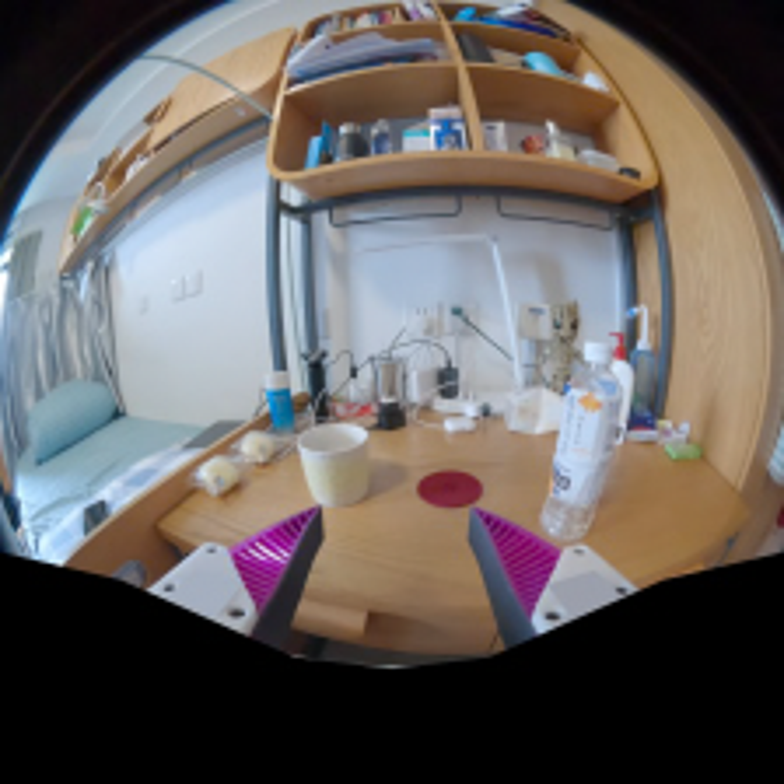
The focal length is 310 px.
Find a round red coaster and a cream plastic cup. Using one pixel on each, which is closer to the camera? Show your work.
Round red coaster: pixel (449, 488), depth ≈ 39.3 cm
Cream plastic cup: pixel (334, 463), depth ≈ 34.2 cm
Compare the depths: 34.2 < 39.3
Answer: cream plastic cup
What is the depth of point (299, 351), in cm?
81.4
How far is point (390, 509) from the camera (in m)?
0.36
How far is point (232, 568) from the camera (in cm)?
7.8
